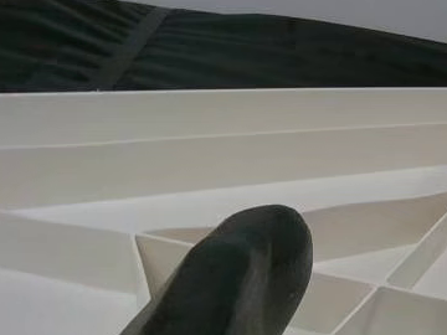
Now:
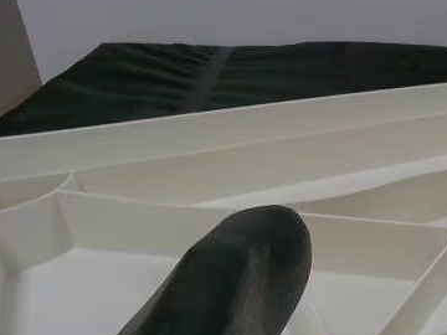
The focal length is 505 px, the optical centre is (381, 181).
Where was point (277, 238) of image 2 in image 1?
on the gripper
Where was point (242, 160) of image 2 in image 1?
[150, 164]
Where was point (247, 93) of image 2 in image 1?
[177, 70]
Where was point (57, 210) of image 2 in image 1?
out of view
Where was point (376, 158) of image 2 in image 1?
[317, 170]
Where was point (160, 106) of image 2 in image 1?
[67, 74]
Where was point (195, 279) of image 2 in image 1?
on the gripper
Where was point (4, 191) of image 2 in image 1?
out of view
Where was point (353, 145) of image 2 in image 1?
[290, 153]
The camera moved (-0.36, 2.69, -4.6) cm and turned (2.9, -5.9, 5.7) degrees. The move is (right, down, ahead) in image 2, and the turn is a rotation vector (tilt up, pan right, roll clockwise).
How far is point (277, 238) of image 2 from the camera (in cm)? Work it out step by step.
Same point in image 1: it moves with the camera, so can't triangulate
Estimated depth ≈ 8.8 cm
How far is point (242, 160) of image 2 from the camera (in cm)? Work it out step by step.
Same point in image 1: (150, 164)
Lens distortion: small
With the camera's turn undone = (150, 164) rotated by (-2.9, 5.9, -5.7) degrees = (211, 209)
Disparity in y = 209 − 160 = 49 px
Pixels from centre = 209 − 181 = 28 px
Depth = (focal length × move down − pixels from centre × move ahead) ÷ disparity = (505 × 2.69 − 28 × (-4.6)) ÷ 49 = (1358.45 − (-128.8)) ÷ 49 = 1487.25 ÷ 49 = 30.4 cm
